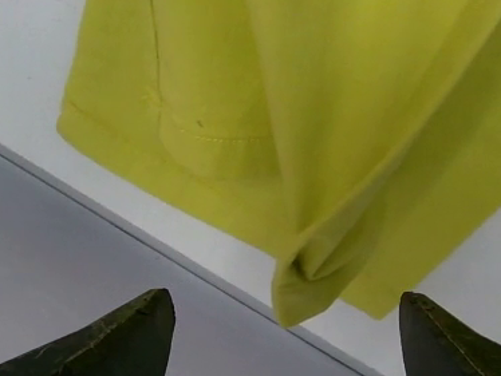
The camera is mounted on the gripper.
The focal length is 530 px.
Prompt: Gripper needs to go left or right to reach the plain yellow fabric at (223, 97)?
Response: left

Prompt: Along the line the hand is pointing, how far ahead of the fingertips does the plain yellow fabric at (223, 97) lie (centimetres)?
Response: 9.6

